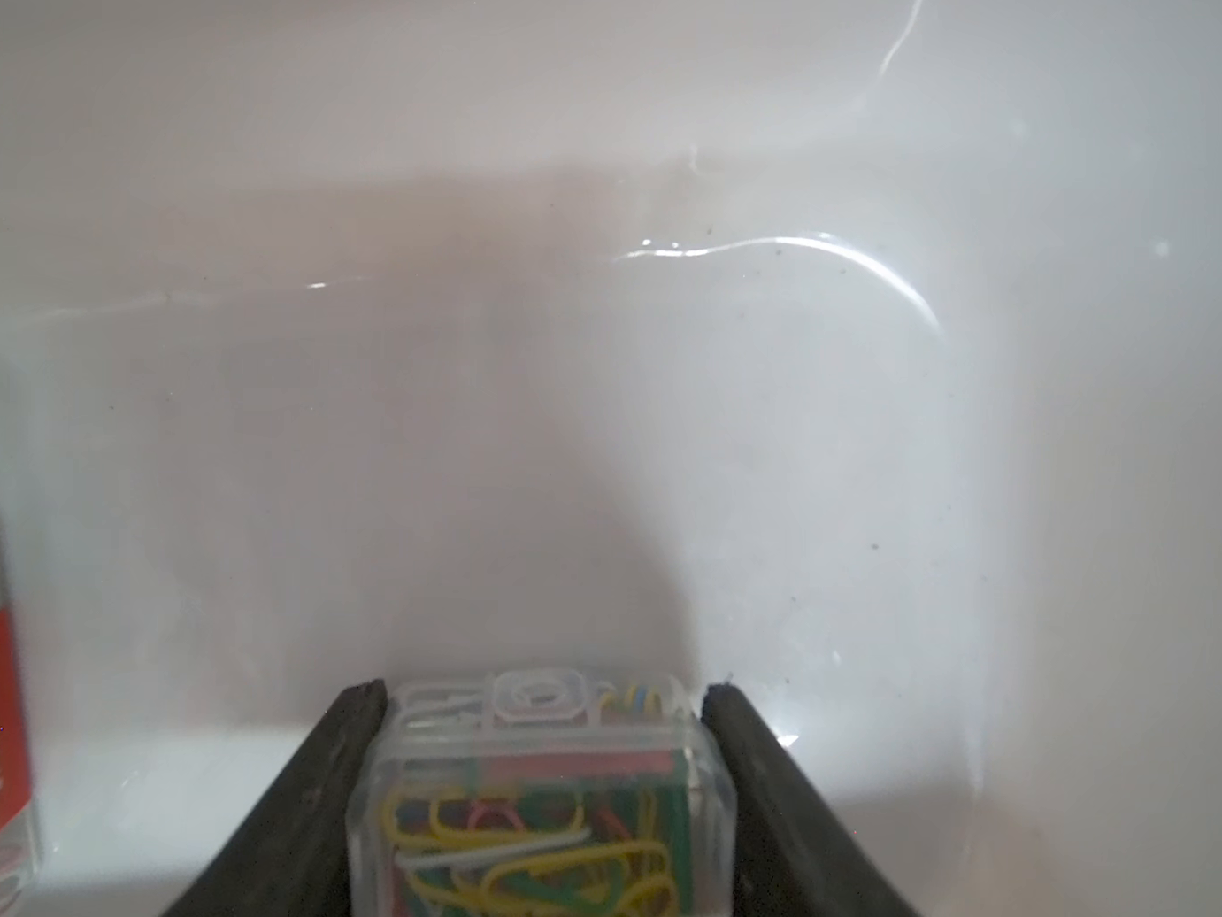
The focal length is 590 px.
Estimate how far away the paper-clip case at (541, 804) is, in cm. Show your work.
True span ≈ 4.7 cm
Edges: (349, 804), (734, 804)
Span in the image = 734 − 349 = 385 px
Distance = focal length × true span ÷ span in the image = 590 × 4.7 ÷ 385 = 7.2 cm
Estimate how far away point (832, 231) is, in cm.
9.0
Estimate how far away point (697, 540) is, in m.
0.100
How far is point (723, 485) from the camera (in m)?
0.098
